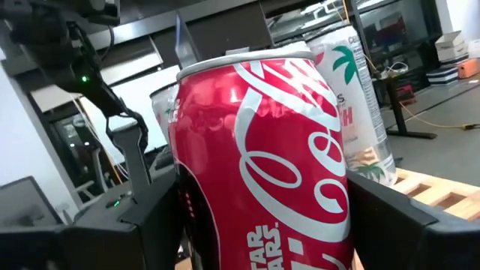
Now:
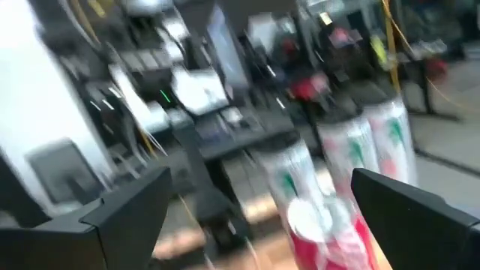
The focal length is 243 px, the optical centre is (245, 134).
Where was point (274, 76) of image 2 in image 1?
hidden
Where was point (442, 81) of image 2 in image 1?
[412, 104]
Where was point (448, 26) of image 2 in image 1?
[409, 54]
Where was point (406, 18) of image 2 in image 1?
[371, 47]
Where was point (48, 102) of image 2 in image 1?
[6, 135]
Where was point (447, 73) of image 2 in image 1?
[416, 98]
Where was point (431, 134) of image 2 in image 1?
[407, 152]
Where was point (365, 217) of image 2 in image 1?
on the gripper
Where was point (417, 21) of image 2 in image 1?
[381, 50]
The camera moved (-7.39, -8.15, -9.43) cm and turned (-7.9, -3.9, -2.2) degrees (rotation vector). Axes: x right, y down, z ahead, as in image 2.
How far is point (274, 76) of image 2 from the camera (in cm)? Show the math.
In image 1: hidden, so can't triangulate
Estimated depth: about 346.4 cm
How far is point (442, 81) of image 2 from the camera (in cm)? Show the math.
In image 1: (412, 104)
Lens distortion: small
Corrected for the turn = (412, 104) rotated by (7.9, 3.9, 2.2) degrees = (444, 74)
Parallax in y = 74 - 81 = -7 px, too small to triangulate
Estimated depth: about 351.9 cm
